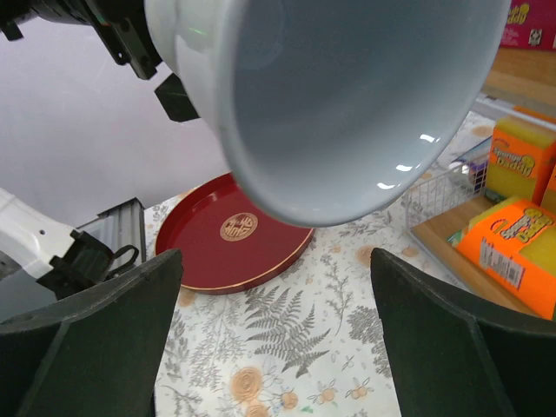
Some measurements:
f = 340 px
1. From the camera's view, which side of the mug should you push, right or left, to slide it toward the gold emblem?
right
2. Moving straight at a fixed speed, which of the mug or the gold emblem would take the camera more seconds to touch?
the gold emblem
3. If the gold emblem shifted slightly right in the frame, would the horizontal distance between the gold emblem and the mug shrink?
yes
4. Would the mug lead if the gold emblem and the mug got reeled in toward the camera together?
yes
